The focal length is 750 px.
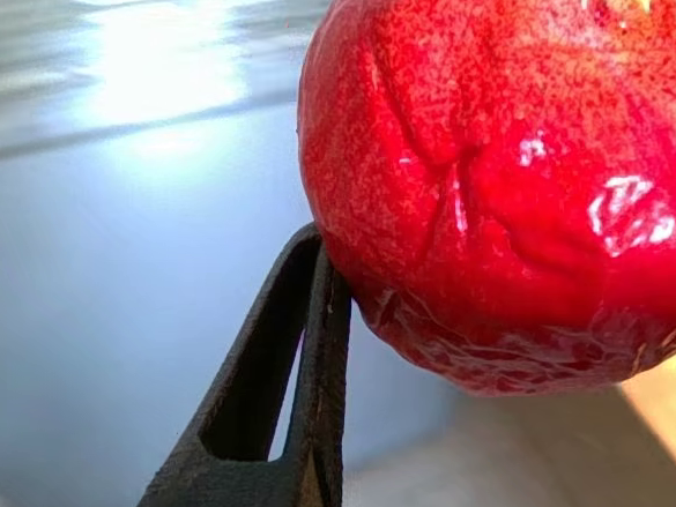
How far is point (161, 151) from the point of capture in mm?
713

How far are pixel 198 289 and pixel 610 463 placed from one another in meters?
0.79

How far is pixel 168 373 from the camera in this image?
913 mm

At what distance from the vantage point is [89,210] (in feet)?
2.40

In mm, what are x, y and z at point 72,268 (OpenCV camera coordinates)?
(-248, 14, 765)

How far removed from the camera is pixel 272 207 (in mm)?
800

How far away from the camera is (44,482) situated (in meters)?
0.97

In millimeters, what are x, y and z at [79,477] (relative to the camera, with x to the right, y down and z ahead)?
(-313, 277, 986)

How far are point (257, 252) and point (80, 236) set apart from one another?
17.5 centimetres

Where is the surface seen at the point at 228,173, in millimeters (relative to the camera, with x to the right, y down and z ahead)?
(-103, -77, 753)

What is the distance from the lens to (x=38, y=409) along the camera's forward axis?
880 millimetres

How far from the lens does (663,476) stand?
1.20 metres

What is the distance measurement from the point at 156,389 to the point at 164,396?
2.0cm

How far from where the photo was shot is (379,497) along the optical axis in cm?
122.0

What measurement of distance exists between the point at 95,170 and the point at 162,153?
0.189 feet

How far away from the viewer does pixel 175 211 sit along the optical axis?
76.3cm
